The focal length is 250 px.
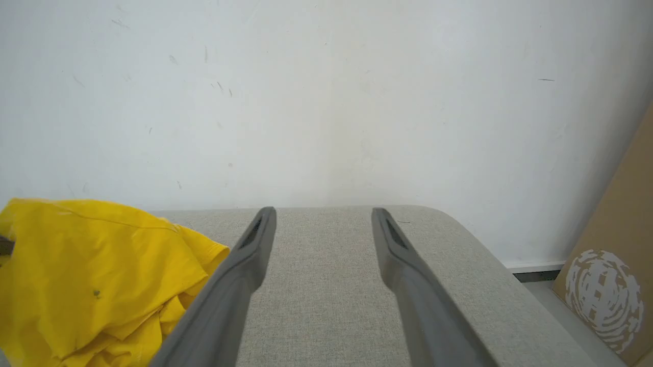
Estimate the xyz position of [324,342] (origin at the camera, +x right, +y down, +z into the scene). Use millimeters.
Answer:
(1, 144, 225)

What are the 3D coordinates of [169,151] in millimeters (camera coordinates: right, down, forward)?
(-336, -68, 545)

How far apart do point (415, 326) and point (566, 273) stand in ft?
2.921

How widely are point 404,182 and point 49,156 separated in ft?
2.662

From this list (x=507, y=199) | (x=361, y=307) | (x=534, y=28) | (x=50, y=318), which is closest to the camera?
(x=50, y=318)

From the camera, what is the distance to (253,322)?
0.786ft

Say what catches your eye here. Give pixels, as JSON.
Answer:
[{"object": "cardboard sheet", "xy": [611, 285]}]

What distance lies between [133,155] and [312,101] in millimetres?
411

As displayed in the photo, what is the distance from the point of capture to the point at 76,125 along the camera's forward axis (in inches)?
20.22

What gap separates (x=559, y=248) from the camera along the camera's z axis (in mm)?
688

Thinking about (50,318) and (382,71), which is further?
(382,71)

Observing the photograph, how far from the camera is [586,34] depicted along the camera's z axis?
46.5 cm

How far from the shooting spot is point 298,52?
1.550 ft

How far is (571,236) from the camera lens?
67.2 cm

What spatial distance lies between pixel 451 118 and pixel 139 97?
0.641 metres

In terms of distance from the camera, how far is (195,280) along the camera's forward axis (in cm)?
22.7

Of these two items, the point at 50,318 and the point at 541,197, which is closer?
the point at 50,318

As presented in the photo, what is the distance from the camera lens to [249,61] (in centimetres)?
47.6
